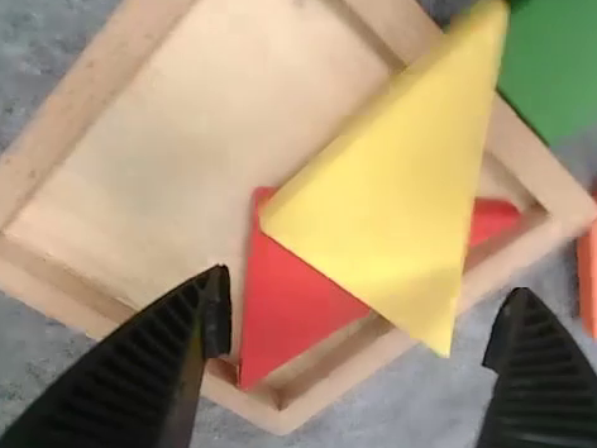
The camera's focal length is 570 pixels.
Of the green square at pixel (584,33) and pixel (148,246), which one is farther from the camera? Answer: Pixel (148,246), by depth.
